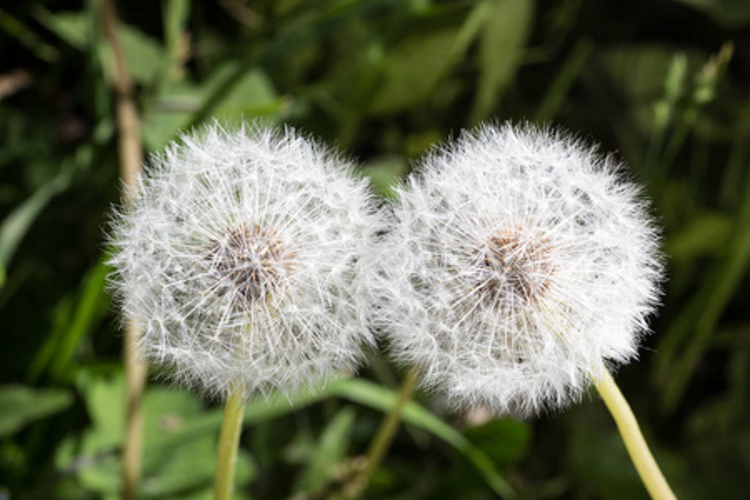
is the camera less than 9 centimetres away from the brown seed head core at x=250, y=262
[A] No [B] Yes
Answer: [A] No
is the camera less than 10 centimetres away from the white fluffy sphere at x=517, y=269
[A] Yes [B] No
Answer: [B] No
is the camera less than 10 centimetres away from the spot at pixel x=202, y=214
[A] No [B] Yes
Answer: [A] No
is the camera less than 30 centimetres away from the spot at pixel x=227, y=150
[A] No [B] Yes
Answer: [B] Yes
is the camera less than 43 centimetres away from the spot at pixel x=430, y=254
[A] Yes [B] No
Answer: [A] Yes
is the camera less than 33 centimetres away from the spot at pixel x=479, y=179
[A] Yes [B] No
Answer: [A] Yes
